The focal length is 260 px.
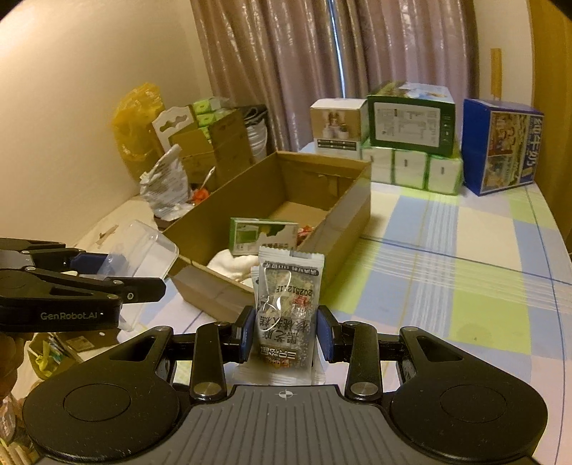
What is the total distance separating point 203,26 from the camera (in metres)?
1.427

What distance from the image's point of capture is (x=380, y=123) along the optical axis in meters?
0.545

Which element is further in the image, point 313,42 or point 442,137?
point 313,42

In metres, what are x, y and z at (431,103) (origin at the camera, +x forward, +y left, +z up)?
(0.450, -0.314, 0.308)

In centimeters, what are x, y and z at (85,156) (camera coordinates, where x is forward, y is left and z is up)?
(121.0, 119.8, 54.6)

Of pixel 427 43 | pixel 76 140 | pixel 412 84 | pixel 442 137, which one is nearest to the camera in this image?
pixel 442 137

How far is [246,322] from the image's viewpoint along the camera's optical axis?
4.43 inches

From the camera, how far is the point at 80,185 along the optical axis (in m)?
1.239

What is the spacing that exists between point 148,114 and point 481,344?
173.2cm

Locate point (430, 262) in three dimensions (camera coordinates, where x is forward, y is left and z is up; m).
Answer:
(0.422, -0.256, -0.026)

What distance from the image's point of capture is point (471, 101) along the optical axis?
435 millimetres

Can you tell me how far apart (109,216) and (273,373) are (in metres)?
1.789

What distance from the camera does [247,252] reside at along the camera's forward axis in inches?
17.34

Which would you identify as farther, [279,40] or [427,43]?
[279,40]

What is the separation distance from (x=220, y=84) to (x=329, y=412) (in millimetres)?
2216

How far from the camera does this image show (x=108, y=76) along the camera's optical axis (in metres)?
1.140

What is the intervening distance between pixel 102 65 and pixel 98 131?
43.7cm

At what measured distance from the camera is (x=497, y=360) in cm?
25.7

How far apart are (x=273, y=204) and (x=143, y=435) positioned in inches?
22.76

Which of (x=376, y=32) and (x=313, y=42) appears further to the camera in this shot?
(x=313, y=42)

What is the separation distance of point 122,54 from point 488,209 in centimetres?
203.0

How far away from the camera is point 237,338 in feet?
0.320

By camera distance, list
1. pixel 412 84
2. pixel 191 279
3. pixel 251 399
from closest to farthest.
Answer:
pixel 251 399 → pixel 191 279 → pixel 412 84
